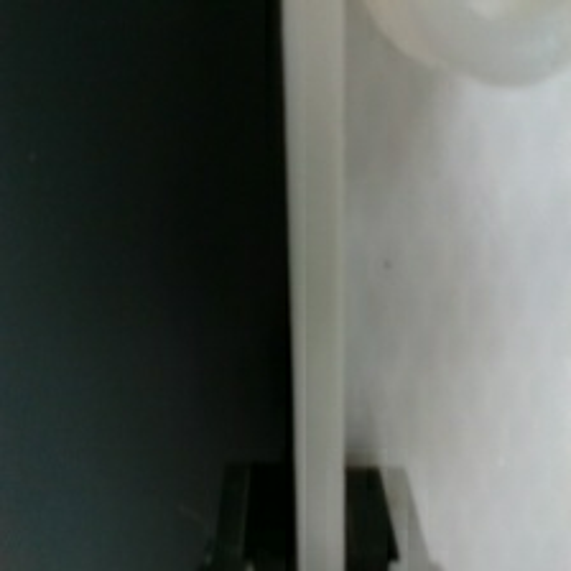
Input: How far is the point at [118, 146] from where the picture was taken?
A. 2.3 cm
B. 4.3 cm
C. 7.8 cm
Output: C. 7.8 cm
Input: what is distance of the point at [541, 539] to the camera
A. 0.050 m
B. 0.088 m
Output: B. 0.088 m
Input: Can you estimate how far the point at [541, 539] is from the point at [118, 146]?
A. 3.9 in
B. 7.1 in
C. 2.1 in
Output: A. 3.9 in
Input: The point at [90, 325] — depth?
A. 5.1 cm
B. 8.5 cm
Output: B. 8.5 cm
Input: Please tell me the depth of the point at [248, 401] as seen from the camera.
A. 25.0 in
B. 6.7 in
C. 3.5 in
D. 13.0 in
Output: C. 3.5 in
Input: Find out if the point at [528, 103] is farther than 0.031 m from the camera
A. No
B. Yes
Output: B. Yes
